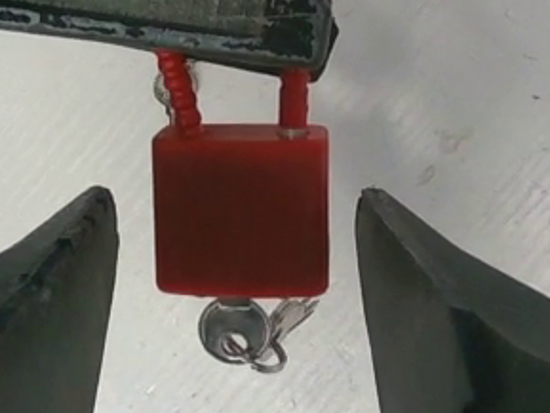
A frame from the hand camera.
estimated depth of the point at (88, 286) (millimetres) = 120
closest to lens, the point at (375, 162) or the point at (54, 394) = point at (54, 394)
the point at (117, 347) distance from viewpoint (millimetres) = 267
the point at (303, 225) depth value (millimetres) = 137
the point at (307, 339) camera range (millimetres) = 250
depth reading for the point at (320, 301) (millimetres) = 247
